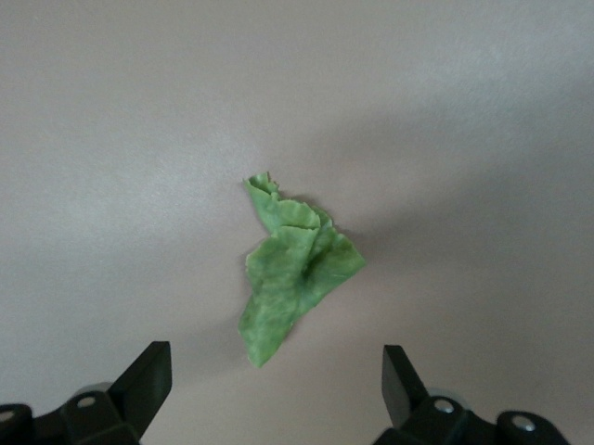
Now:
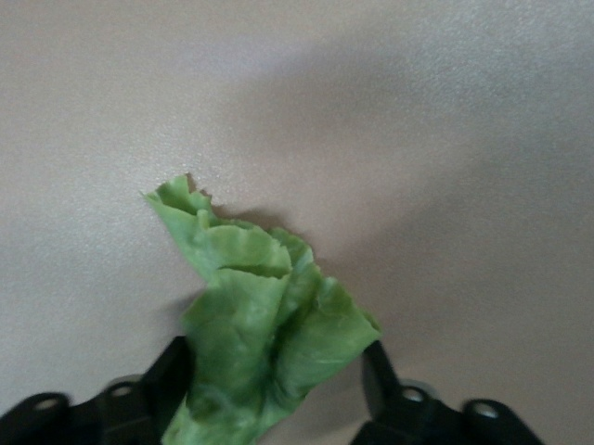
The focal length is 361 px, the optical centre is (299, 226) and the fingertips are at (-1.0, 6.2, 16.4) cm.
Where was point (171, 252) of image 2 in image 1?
[251, 215]
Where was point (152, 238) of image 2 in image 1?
[241, 206]
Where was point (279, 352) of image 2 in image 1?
[309, 273]
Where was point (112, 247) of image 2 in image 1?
[217, 210]
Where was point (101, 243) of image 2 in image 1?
[211, 207]
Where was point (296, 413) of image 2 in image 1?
[318, 305]
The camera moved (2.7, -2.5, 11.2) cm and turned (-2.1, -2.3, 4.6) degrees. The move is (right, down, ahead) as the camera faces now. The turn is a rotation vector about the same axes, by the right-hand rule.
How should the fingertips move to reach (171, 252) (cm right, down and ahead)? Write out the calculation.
In image 1: (251, 215)
Lens distortion: small
With the camera's turn undone = (251, 215) rotated by (2.1, 2.3, -4.6) degrees = (264, 205)
Shift in x = 264 − 171 = 93 px
Pixels from centre = 264 − 299 = -35 px
Depth = (focal length × move right − pixels from centre × move ahead) / shift = (361 × 2.7 − (-35) × 11.2) / 93 = (974.7 − (-392)) / 93 = 1366.7 / 93 = 14.7 cm
Right of the camera = (x − centre x) × depth / focal length = (171 − 299) × 14.7 / 361 = -5.2 cm
Down from the camera = (y − centre y) × depth / focal length = (252 − 226) × 14.7 / 361 = 1.1 cm
From the fingertips = (right, down, depth) − fingertips = (-5.2, 1.1, 14.7) − (-1.0, 6.2, 16.4) = (-4.2, -5.1, -1.7) cm
If I closed now, would that point be between the fingertips? no
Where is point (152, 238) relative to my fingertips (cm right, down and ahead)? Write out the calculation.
In image 1: (241, 206)
Lens distortion: small
With the camera's turn undone = (241, 206) rotated by (2.1, 2.3, -4.6) degrees = (254, 197)
Shift in x = 254 − 152 = 102 px
Pixels from centre = 254 − 299 = -45 px
Depth = (focal length × move right − pixels from centre × move ahead) / shift = (361 × 2.7 − (-45) × 11.2) / 102 = (974.7 − (-504)) / 102 = 1478.7 / 102 = 14.5 cm
Right of the camera = (x − centre x) × depth / focal length = (152 − 299) × 14.5 / 361 = -5.9 cm
Down from the camera = (y − centre y) × depth / focal length = (238 − 226) × 14.5 / 361 = 0.5 cm
From the fingertips = (right, down, depth) − fingertips = (-5.9, 0.5, 14.5) − (-1.0, 6.2, 16.4) = (-4.9, -5.7, -1.9) cm
If I closed now, would that point be between the fingertips? no
